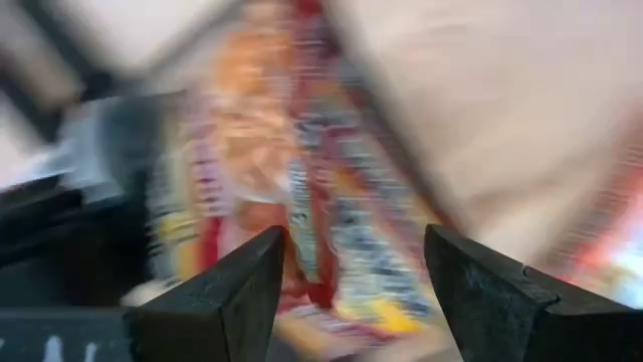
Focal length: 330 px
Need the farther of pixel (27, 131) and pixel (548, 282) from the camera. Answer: Pixel (27, 131).
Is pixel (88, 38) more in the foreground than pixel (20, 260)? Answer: No.
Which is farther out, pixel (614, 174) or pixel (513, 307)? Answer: Pixel (614, 174).
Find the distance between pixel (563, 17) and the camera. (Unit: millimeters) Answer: 189 mm.
